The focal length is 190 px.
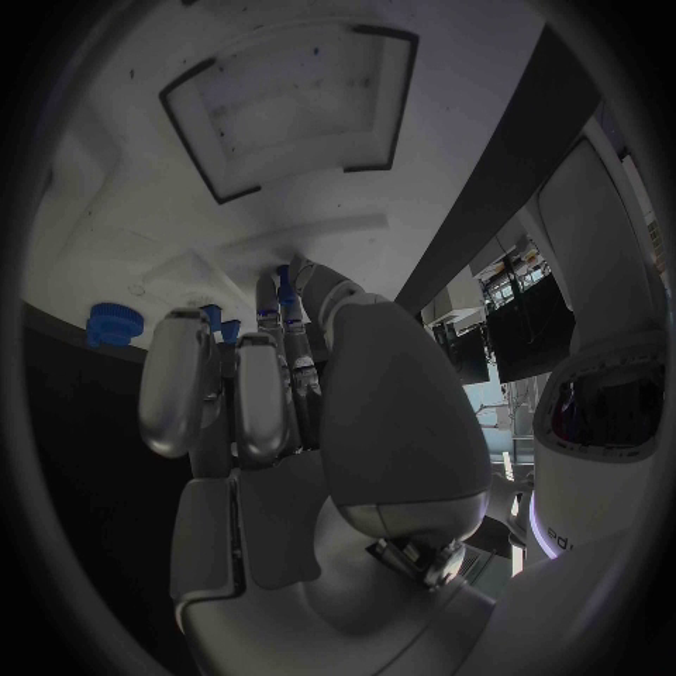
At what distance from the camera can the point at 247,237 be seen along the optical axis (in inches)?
3.98

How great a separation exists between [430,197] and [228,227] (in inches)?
4.83

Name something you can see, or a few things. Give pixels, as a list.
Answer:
- board [140,185]

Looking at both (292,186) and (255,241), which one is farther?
(255,241)

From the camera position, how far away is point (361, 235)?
11.8 centimetres

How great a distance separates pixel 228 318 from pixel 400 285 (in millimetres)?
195

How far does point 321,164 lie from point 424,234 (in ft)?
0.358

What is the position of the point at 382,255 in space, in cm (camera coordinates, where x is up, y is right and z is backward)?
(5.3, 3.9, -14.9)

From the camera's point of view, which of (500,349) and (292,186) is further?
(500,349)

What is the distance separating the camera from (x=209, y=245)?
0.096 m

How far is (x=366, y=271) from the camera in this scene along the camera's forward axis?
16.1 cm

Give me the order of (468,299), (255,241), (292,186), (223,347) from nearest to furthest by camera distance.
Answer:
1. (292,186)
2. (255,241)
3. (223,347)
4. (468,299)

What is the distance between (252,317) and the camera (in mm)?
198

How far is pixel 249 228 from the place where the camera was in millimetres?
97

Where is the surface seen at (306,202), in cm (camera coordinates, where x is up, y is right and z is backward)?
(5.7, -1.5, -9.2)

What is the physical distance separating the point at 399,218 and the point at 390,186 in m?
0.028

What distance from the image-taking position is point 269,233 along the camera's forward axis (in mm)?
103

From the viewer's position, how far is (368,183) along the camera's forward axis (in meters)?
0.088
